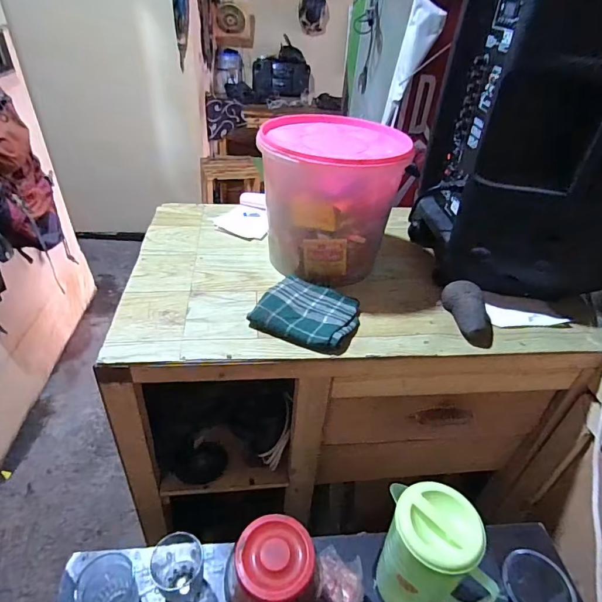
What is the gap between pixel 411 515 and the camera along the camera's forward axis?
1.749 feet

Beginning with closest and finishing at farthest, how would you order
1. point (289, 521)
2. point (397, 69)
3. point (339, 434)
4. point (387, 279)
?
point (289, 521) → point (339, 434) → point (387, 279) → point (397, 69)

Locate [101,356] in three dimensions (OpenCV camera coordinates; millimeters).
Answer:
(-276, 77, 574)

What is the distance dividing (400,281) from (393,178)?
20.7cm

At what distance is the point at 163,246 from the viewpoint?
82.5 cm

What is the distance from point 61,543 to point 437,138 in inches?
62.28

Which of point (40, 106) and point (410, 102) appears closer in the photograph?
point (410, 102)

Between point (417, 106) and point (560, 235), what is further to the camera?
point (417, 106)

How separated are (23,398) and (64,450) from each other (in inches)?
11.44

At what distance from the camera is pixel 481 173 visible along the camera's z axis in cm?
64.5

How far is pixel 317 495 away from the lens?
89.6 cm

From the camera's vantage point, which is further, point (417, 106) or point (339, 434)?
point (417, 106)

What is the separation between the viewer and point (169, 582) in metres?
0.617

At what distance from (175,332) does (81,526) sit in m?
1.153

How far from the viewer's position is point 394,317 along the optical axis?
0.697 metres

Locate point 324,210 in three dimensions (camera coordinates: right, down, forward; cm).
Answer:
(3.9, -14.8, 67.9)

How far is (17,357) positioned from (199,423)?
1300mm

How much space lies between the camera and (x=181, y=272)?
0.754 m

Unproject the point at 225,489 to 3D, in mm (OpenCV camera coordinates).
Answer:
(-140, 351, 775)

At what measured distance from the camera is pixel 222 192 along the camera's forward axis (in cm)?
229.5

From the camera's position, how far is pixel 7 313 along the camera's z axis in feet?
5.062

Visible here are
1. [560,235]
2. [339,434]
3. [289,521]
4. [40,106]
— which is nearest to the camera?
[289,521]

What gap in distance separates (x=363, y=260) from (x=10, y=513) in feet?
4.858
